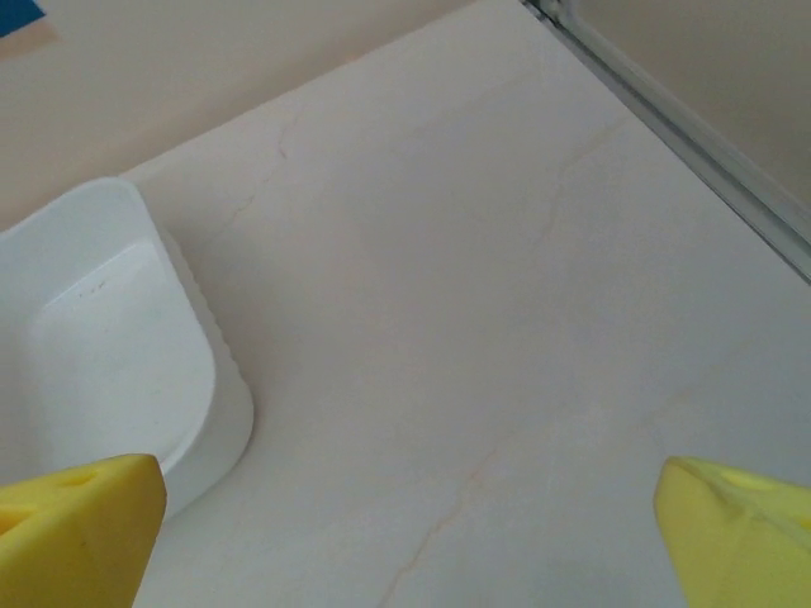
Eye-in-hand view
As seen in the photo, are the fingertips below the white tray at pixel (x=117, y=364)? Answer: Yes.
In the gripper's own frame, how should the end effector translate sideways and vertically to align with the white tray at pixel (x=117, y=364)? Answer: 20.4cm left, 12.2cm down.
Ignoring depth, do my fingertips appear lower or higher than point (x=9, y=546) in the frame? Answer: Higher.
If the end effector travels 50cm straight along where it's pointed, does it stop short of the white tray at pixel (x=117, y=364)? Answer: No.
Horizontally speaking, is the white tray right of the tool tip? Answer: No.
